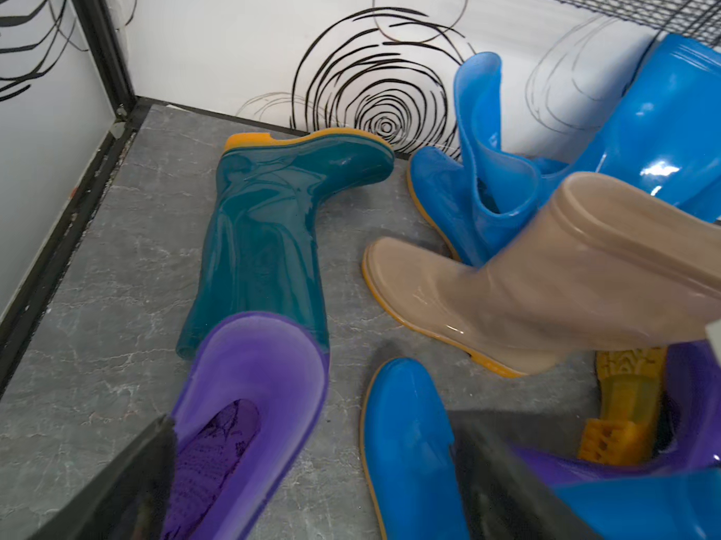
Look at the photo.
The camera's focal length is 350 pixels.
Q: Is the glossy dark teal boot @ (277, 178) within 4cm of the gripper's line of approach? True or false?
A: false
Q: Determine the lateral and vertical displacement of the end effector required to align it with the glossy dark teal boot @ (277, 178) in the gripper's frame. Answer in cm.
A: 5.0cm to the left; 5.5cm down
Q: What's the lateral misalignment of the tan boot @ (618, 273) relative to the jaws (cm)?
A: 20.2cm to the right
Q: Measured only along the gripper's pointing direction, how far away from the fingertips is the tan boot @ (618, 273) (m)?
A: ~0.135m
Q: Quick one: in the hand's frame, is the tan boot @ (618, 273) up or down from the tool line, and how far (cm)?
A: 4.2cm down
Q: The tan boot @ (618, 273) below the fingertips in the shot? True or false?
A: false
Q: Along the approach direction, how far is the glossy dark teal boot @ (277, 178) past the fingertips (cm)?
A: ~35.9cm
